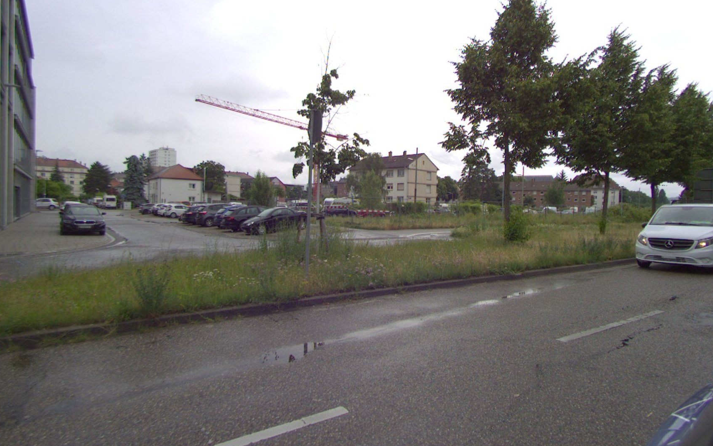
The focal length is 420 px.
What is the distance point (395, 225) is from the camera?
25441mm

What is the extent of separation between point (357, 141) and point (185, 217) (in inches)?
984

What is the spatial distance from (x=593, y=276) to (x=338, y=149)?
267 inches

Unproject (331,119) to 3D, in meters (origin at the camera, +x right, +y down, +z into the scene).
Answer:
(-0.67, -2.63, 10.96)

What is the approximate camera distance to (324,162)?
33.5ft

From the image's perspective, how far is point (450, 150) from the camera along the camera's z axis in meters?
17.0

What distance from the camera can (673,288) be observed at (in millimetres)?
8369

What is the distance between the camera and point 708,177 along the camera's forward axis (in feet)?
102

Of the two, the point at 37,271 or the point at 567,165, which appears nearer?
the point at 37,271

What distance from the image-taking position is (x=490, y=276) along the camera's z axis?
9040mm

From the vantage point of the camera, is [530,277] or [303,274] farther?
[530,277]

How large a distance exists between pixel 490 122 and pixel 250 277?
1300 cm

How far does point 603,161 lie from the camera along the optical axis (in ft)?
72.1

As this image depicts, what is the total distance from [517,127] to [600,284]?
697 centimetres

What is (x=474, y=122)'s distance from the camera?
55.4ft

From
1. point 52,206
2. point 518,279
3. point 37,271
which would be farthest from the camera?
point 52,206

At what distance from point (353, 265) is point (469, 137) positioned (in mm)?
10051

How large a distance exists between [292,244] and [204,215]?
73.1 ft

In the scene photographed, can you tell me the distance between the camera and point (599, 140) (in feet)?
73.3

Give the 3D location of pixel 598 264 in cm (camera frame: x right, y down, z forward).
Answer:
(682, 111, 1186)

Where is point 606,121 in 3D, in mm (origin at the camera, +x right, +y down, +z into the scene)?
(13033, -5090, 21664)

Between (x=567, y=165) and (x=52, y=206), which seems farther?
(x=52, y=206)

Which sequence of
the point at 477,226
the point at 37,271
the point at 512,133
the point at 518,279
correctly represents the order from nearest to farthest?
the point at 37,271 → the point at 518,279 → the point at 512,133 → the point at 477,226
